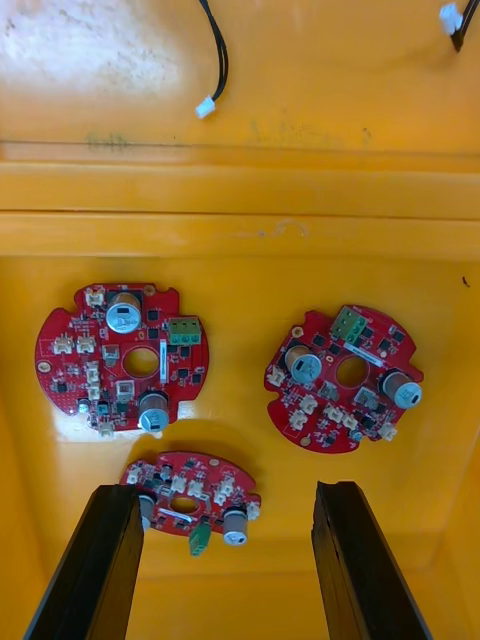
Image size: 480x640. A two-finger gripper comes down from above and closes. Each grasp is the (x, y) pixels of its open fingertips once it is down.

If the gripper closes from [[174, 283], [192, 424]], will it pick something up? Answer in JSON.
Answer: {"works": true}

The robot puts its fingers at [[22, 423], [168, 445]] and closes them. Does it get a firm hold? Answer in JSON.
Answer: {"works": false, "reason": "slips"}

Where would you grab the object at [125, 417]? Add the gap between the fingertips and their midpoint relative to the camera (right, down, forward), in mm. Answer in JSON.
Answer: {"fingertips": [[34, 312], [208, 328]], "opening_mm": 90, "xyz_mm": [-56, 5, 206]}

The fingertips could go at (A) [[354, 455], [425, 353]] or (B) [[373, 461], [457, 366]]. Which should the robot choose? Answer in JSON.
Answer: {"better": "A", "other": "misses"}

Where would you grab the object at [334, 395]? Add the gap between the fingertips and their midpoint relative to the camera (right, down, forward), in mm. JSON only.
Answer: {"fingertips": [[265, 423], [364, 307]], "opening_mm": 90, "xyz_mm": [47, 33, 223]}

